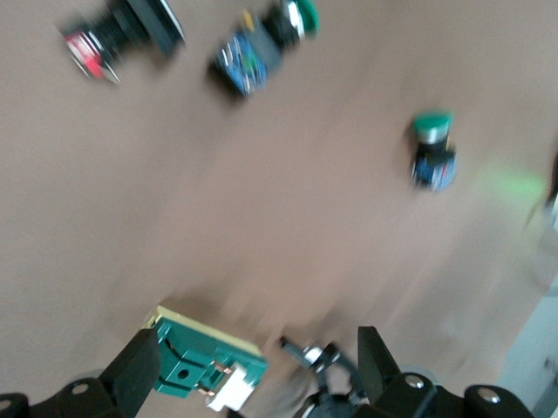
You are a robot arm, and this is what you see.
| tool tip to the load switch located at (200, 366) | 0.134 m |
